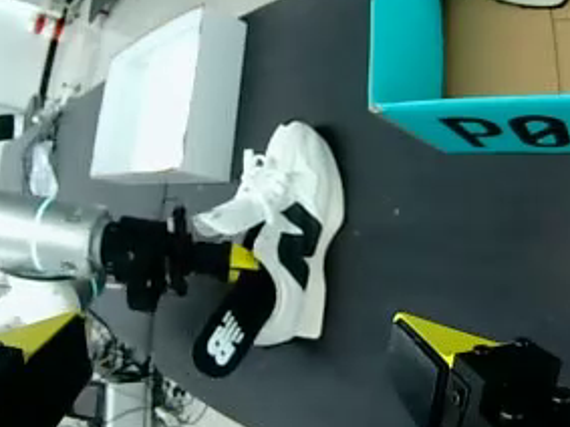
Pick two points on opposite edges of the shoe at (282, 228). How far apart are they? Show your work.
Actual size ≈ 21.8 cm
Edge pixels: (245, 155), (323, 307)
Size in the image = sqrt((323 - 245)^2 + (307 - 155)^2) = 171 px
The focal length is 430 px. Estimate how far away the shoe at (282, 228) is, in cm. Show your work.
Depth = focal length * actual size / size in the image = 430 * 21.8 / 171 = 54.8 cm
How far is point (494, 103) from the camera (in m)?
0.259
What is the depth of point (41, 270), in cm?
48.6
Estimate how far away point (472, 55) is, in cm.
41.4
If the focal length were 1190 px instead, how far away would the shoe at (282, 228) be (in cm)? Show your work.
Depth = focal length * actual size / size in the image = 1190 * 21.8 / 171 = 151.7 cm
